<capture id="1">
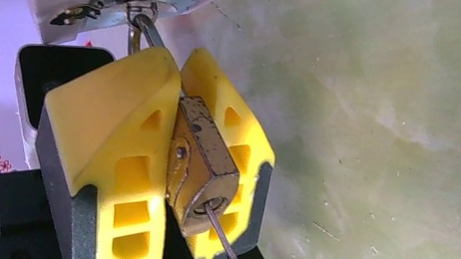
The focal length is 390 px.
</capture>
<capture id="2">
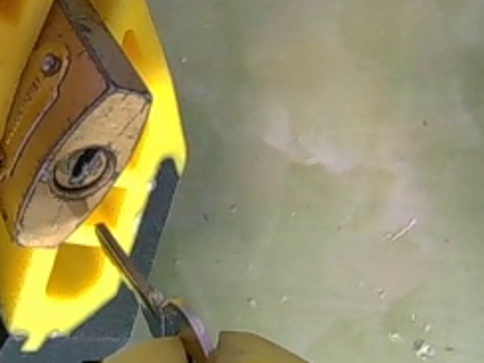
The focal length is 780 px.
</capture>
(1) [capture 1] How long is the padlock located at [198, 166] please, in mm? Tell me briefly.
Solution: Around 37 millimeters, longest side.
